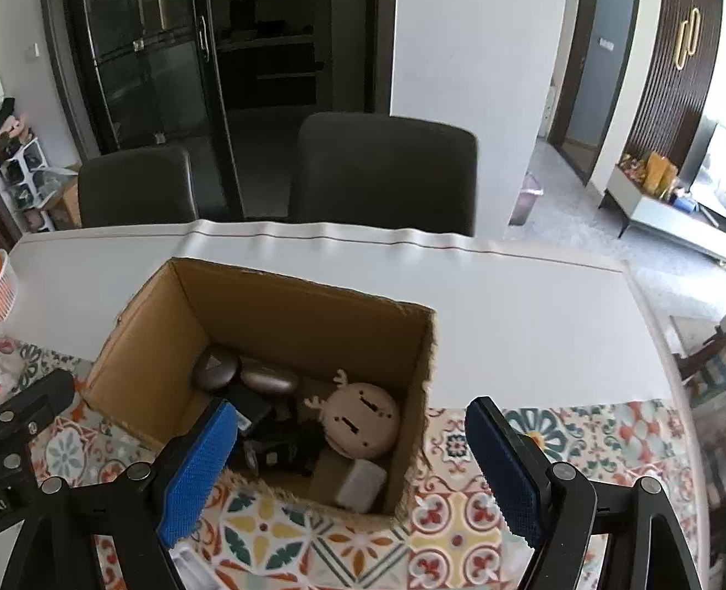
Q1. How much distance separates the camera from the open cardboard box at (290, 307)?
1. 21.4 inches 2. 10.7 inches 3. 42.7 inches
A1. 2

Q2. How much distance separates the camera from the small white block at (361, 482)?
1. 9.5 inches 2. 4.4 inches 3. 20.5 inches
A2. 1

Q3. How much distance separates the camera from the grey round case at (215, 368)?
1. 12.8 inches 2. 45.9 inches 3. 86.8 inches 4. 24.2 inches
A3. 1

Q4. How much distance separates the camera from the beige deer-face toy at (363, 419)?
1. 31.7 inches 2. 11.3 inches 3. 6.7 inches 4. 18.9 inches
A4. 2

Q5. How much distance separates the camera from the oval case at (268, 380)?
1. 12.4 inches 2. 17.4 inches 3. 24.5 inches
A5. 1

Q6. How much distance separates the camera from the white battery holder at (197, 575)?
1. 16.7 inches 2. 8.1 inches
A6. 2

